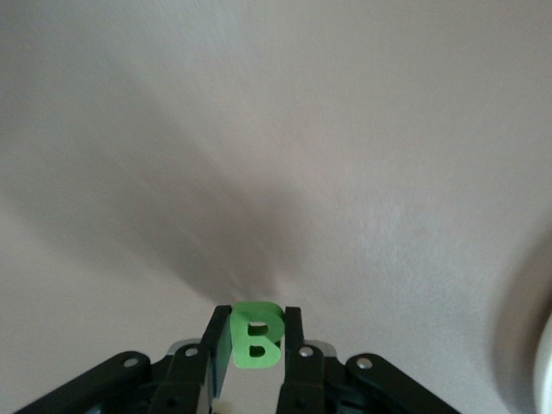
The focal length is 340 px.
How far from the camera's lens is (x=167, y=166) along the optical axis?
16.4 centimetres

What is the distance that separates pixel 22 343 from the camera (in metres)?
0.19

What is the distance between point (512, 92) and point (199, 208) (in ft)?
0.53

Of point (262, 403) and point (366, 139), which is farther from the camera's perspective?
point (262, 403)

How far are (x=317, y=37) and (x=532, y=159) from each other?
0.398 ft

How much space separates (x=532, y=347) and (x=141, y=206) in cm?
23.1

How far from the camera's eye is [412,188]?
0.17 m

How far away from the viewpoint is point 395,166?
166mm

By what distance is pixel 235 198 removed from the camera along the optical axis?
16.9 centimetres

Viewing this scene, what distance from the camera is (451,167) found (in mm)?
166

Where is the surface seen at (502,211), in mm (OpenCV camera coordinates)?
(117, 2, 172)

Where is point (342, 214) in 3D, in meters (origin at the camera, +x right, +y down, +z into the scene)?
(0.034, 0.004, 0.171)

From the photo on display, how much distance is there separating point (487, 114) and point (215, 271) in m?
0.15

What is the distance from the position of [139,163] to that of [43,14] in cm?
7.4

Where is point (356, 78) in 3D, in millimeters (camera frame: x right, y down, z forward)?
(37, -59, 156)

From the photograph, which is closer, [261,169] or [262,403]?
[261,169]

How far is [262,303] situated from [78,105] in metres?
0.12

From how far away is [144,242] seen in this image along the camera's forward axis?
0.569 feet

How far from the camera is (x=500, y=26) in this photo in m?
0.15

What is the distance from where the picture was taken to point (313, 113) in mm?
159
